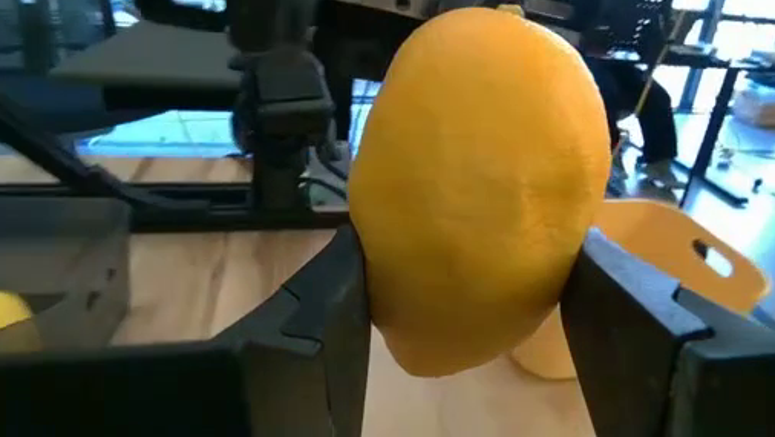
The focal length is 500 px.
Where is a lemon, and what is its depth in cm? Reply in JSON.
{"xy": [481, 192], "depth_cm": 8.3}
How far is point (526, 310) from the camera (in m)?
0.090
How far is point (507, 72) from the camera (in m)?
0.085
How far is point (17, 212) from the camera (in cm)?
36.9
